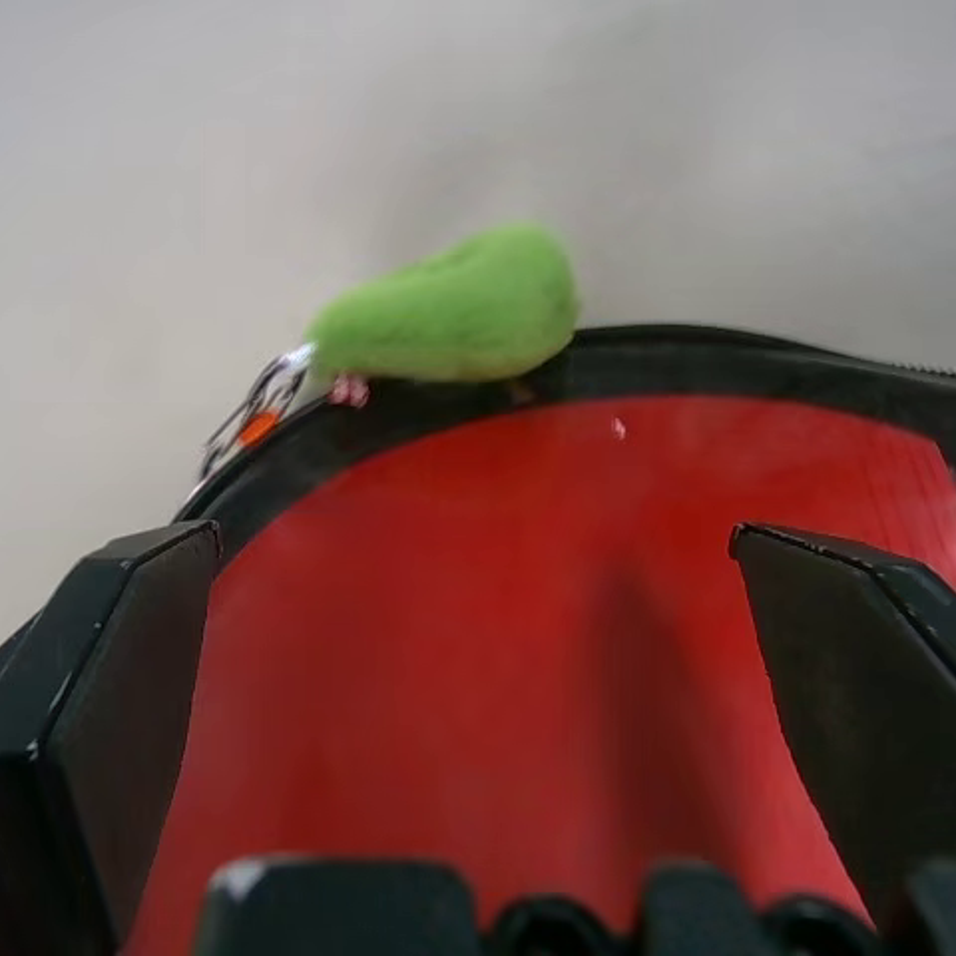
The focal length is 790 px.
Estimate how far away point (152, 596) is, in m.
0.08
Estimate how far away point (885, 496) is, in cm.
12.2
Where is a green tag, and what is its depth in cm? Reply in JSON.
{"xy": [447, 309], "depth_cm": 15.5}
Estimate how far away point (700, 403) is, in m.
0.14
